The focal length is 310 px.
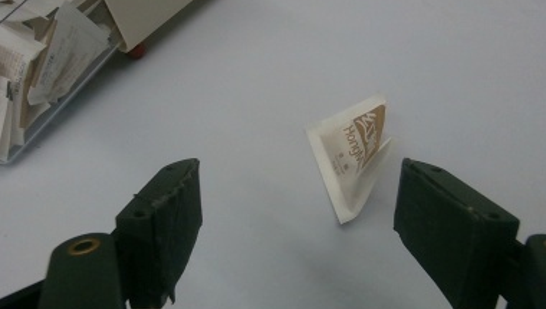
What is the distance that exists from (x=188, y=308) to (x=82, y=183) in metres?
0.102

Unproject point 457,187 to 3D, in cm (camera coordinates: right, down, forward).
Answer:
(4.6, 0.8, 7.8)

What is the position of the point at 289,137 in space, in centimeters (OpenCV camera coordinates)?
(1.0, -1.1, 19.4)

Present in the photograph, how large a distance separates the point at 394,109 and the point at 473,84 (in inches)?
2.44

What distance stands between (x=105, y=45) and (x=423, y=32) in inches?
9.57

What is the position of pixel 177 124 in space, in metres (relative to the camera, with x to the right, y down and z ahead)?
(-0.064, -0.020, 0.207)

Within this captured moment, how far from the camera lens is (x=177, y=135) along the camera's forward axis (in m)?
0.200

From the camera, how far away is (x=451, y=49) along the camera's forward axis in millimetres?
237

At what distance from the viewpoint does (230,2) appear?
30.0 cm

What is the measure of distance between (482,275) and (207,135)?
0.162 meters

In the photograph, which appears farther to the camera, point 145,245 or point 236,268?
point 236,268

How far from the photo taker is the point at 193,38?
267 millimetres

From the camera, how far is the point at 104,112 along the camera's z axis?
0.218 m

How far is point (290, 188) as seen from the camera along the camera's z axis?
172 millimetres

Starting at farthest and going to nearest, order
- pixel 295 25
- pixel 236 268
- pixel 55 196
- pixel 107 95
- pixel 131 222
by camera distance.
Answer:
pixel 295 25, pixel 107 95, pixel 55 196, pixel 236 268, pixel 131 222

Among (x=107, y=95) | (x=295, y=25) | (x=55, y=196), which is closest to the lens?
(x=55, y=196)

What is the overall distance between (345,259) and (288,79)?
13.3 cm

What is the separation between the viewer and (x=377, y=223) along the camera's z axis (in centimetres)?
15.7

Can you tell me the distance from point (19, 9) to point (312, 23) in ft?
0.680

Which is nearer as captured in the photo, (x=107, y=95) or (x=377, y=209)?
(x=377, y=209)

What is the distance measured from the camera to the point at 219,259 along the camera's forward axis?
151mm

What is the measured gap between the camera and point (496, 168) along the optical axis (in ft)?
0.565

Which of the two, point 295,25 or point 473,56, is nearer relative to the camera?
point 473,56
